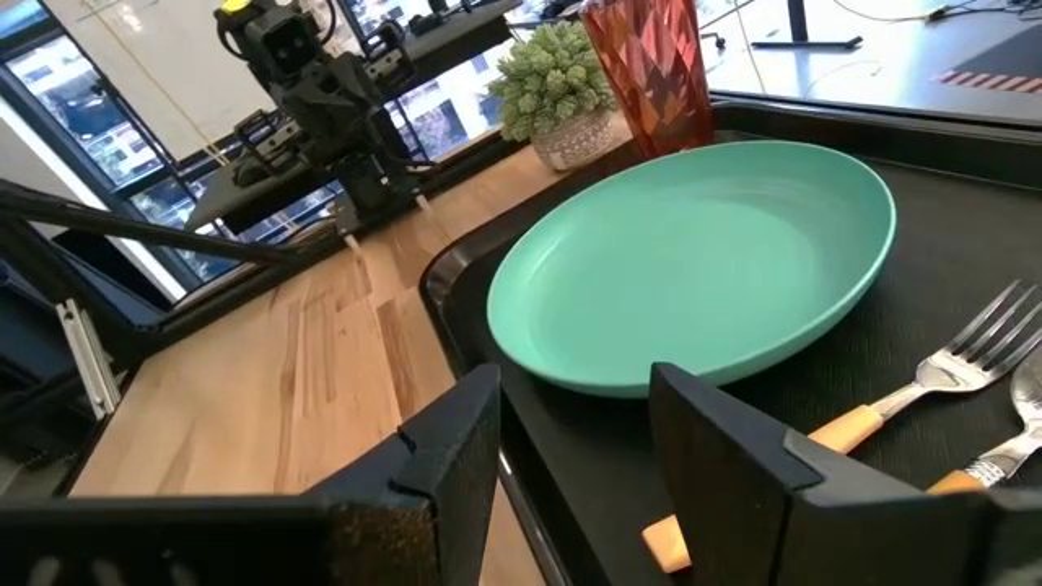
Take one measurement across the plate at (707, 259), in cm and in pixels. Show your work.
True size ~ 24.2 cm
Opposite edges: (488, 321), (894, 220)
Size in the image = sqrt((894 - 488)**2 + (321 - 220)**2) = 418 px
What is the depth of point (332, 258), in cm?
71.4
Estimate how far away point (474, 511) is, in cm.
7.9
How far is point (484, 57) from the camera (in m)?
1.100
